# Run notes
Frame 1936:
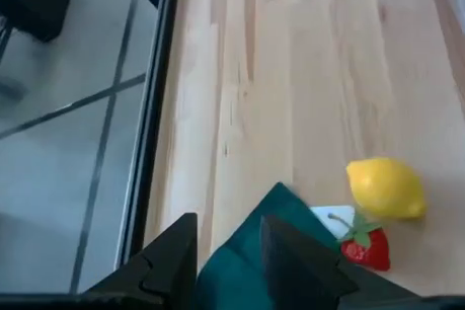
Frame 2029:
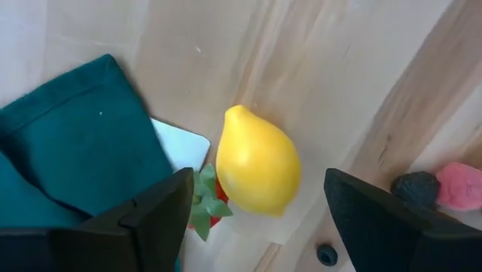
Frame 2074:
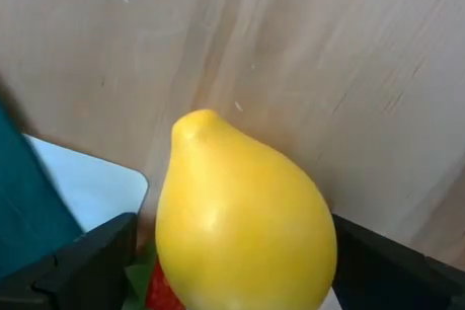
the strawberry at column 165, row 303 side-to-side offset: left by 2.3 centimeters
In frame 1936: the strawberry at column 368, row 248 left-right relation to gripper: right
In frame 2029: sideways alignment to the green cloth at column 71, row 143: left by 10.9 centimeters
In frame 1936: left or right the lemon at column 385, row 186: right
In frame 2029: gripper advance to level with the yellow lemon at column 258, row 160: 1.0 centimeters
